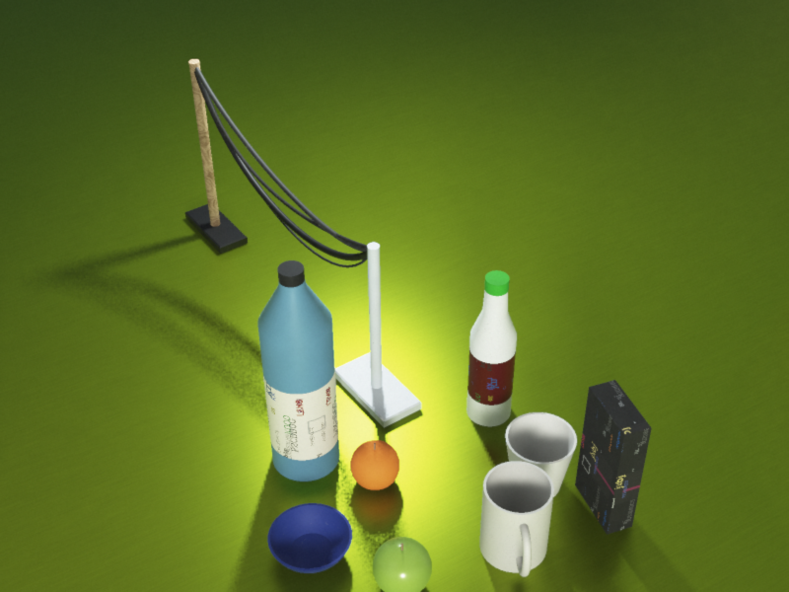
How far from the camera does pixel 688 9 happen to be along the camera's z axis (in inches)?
98.48

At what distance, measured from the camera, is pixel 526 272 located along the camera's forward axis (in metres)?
1.766

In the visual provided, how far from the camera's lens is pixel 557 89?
222.3cm

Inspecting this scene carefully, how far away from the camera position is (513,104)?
85.78 inches

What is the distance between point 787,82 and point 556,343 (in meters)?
0.955

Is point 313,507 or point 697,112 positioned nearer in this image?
point 313,507

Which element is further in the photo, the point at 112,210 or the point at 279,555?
the point at 112,210

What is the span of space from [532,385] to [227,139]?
57.5cm

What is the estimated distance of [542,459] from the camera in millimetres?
1441

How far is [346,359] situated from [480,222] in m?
0.399

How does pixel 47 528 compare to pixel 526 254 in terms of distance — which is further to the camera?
pixel 526 254

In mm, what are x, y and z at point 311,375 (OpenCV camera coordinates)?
(-98, 94, 1322)

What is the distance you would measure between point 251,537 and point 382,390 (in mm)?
287

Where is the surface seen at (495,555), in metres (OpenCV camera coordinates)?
(0.119, 0.304, 1.314)

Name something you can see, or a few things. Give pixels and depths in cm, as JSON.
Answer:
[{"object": "mug", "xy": [512, 530], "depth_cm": 127.4}]

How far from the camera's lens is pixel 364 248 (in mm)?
1415

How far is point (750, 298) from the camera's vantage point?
1713 millimetres

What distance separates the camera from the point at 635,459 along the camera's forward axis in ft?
4.230
